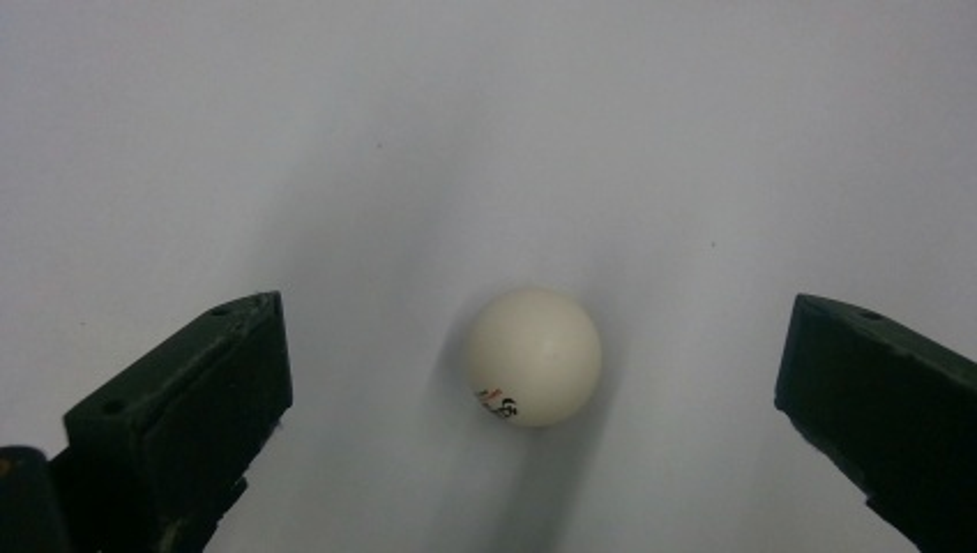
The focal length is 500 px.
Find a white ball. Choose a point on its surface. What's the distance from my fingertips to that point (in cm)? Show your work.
Where the fingertips would meet: at (531, 310), depth ≈ 11.4 cm
White ball: at (533, 339), depth ≈ 13.4 cm
Ahead = object depth - fingertip depth = 13.4 - 11.4 = 2.0 cm
Right of the fingertips ≈ 0.2 cm
Down from the fingertips ≈ 0.9 cm
Straight-line distance = √(ahead² + right² + down²) = √(2.0² + 0.2² + 0.9²) = 2.2 cm
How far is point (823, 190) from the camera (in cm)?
17.3
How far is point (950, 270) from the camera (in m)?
0.163
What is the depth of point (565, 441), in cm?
16.3
